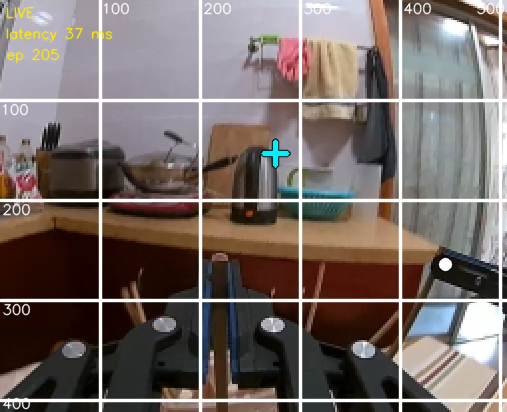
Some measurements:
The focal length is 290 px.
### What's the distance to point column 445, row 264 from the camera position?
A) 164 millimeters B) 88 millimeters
A

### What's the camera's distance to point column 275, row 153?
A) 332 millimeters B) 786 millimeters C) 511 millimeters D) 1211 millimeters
D

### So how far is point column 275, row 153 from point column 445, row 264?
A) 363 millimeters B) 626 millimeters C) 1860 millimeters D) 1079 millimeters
D

